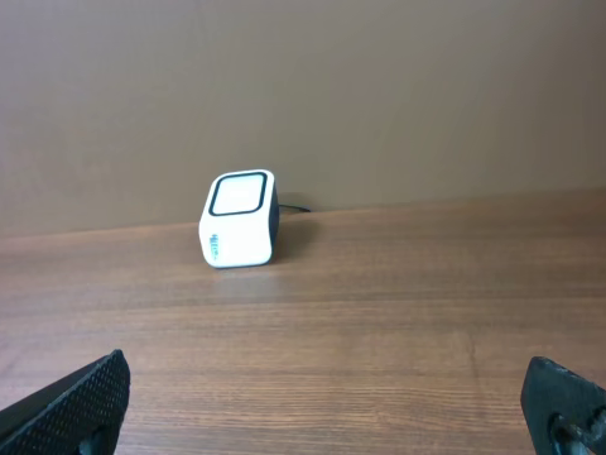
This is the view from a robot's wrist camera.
camera-to-point (237, 124) distance = 602 millimetres
point (597, 70) camera range = 496 millimetres
direct distance point (532, 156)–point (439, 158) = 128 millimetres
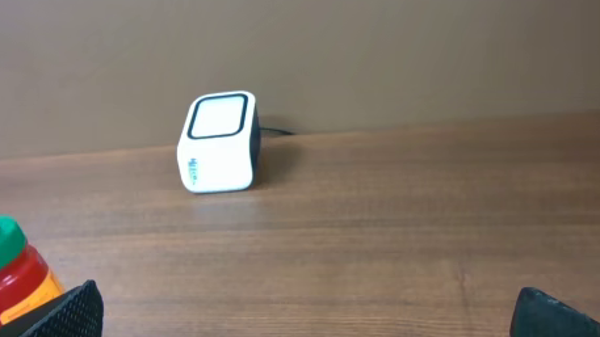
camera-to-point (20, 214) distance = 546 millimetres
point (470, 300) camera range = 323 millimetres
direct distance point (288, 300)–point (230, 5) = 398 millimetres
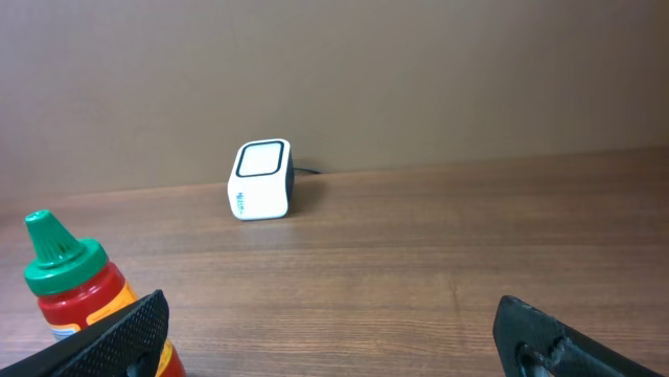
camera-to-point (209, 70) distance = 579 millimetres
point (54, 354) camera range = 61 millimetres
direct distance point (556, 223)–point (54, 354) = 481 millimetres
